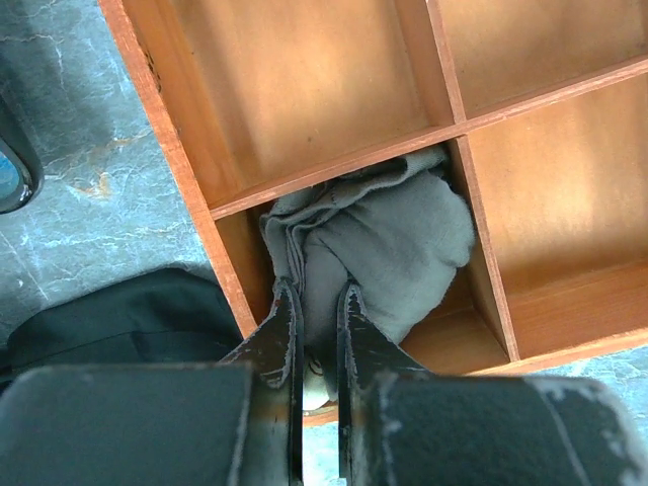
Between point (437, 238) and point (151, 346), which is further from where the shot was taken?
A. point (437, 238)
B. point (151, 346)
B
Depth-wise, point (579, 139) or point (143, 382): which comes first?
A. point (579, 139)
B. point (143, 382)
B
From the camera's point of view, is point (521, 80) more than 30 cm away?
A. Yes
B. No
B
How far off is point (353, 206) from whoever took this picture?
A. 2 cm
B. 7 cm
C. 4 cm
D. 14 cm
D
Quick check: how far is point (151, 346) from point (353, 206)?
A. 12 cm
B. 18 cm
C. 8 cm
A
